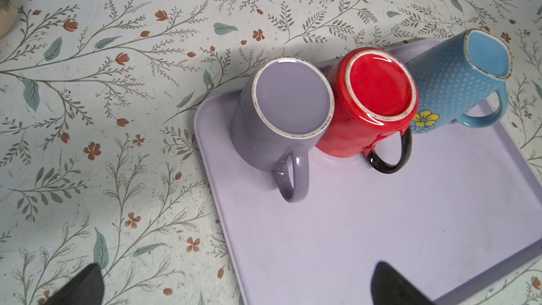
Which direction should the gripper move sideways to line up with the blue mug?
right

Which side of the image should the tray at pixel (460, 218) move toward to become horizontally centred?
left

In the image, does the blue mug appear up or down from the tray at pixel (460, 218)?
up

